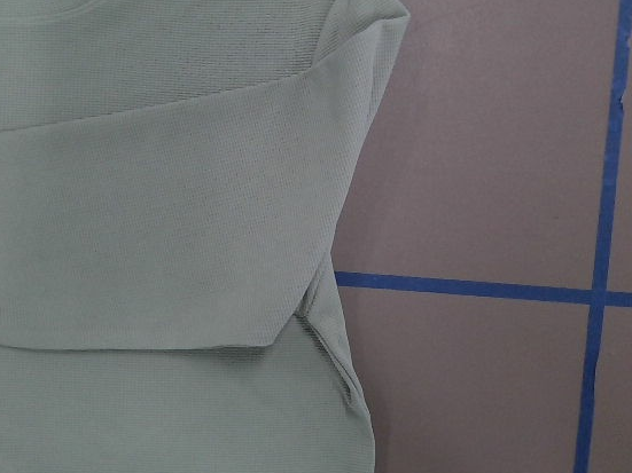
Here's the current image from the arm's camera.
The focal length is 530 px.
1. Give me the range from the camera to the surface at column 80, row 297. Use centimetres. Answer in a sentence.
I'd estimate 34.9 cm.
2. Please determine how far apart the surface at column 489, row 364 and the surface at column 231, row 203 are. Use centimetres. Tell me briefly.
~20.6 cm
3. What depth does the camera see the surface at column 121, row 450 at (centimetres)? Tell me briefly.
35.1 cm from the camera.
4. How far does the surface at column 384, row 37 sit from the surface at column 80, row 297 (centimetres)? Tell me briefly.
Around 26.3 cm, point to point.
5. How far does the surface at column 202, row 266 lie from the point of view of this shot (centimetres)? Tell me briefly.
Somewhere near 35.2 cm.
